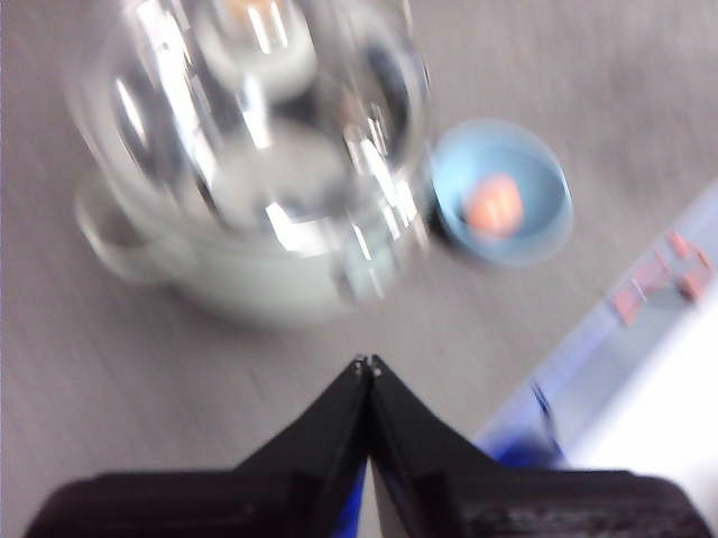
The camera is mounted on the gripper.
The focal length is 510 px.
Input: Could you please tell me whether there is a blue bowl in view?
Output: Yes, there is.
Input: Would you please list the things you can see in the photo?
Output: I can see a pale pot-like container with a clear lid, a small blue bowl with a pinkish-orange object in it, a blue and white item with red markings, and the dark gripper.
Input: Assess if the steamer at pixel x=259, y=270 is at a larger distance from the camera than the surface at x=106, y=371.
Output: no
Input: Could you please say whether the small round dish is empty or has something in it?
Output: It has a pinkish-orange object in it.
